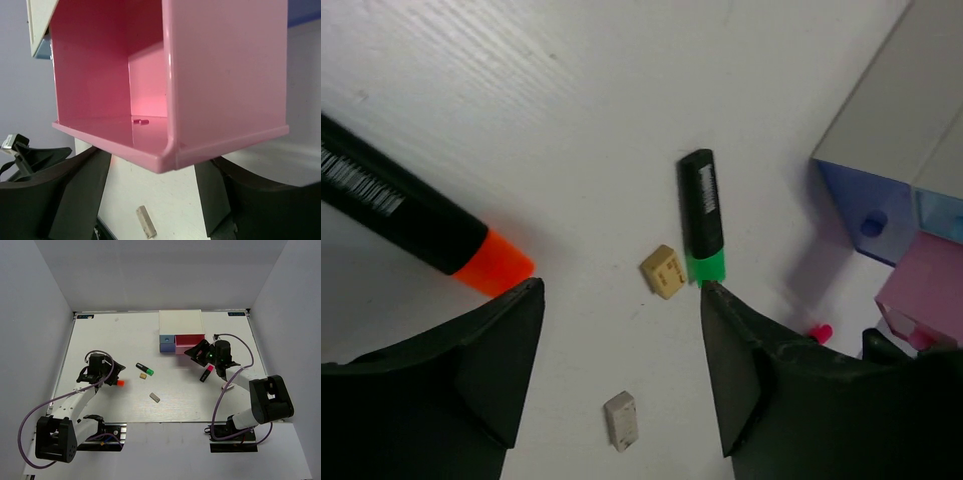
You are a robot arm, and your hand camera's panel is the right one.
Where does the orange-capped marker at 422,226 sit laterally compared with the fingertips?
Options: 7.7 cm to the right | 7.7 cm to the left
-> 7.7 cm to the left
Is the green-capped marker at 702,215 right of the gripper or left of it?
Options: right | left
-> right
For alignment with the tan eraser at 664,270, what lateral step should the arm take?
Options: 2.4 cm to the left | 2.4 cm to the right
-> 2.4 cm to the right
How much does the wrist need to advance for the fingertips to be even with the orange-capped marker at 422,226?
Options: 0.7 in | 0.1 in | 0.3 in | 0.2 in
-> 0.7 in
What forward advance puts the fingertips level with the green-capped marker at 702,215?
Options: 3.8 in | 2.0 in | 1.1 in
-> 3.8 in
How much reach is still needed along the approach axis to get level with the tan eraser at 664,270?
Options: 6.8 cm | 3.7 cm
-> 6.8 cm
